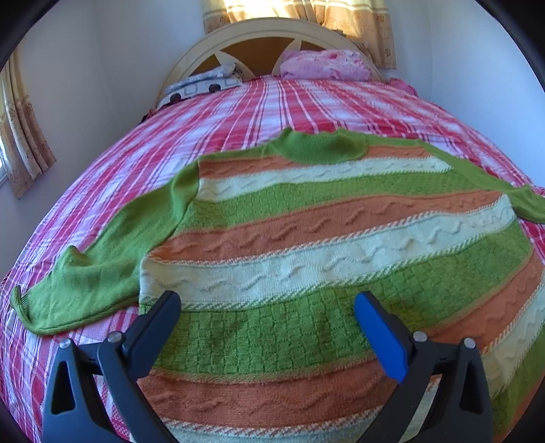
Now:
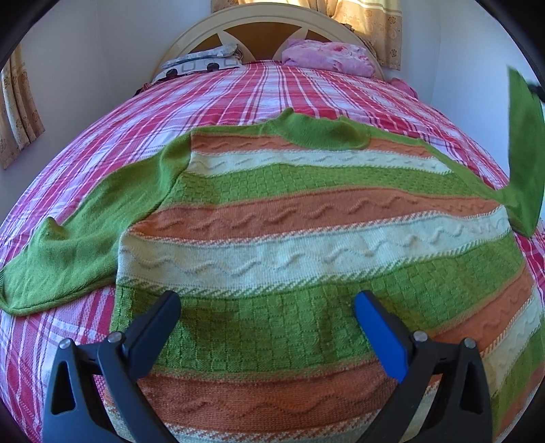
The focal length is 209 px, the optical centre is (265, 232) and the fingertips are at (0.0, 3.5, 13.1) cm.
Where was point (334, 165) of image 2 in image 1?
[333, 178]
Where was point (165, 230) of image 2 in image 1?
[180, 253]
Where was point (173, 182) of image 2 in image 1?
[185, 209]
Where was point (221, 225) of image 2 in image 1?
[230, 245]
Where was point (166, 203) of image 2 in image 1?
[180, 229]
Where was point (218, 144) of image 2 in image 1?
[225, 169]
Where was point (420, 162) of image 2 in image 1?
[419, 163]
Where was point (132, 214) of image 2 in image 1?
[150, 240]
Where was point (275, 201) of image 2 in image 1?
[277, 220]
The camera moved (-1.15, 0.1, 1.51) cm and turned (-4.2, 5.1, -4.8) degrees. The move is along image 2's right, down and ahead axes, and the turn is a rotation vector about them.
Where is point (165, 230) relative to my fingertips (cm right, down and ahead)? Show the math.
Same point in image 1: (180, 253)
Lens distortion: small
With the camera's turn undone = (180, 253) rotated by (4.2, -5.1, 4.8) degrees = (157, 230)
Shift in x = 157 - 165 = -8 px, too small to triangulate
Estimated depth ≈ 14.3 cm
Right of the camera ≈ -7.5 cm
Down from the camera ≈ -0.2 cm
Offset = (right, down, depth) - fingertips = (-7.5, -0.2, 14.3) - (0.0, 3.5, 13.1) = (-7.5, -3.7, 1.2) cm
Between the fingers? no
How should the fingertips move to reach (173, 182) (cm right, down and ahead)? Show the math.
Same point in image 1: (185, 209)
Lens distortion: small
With the camera's turn undone = (185, 209) rotated by (4.2, -5.1, 4.8) degrees = (165, 184)
Shift in x = 165 - 173 = -8 px, too small to triangulate
Estimated depth ≈ 17.8 cm
Right of the camera ≈ -8.7 cm
Down from the camera ≈ -4.7 cm
Offset = (right, down, depth) - fingertips = (-8.7, -4.7, 17.8) - (0.0, 3.5, 13.1) = (-8.7, -8.2, 4.7) cm
Between the fingers? no
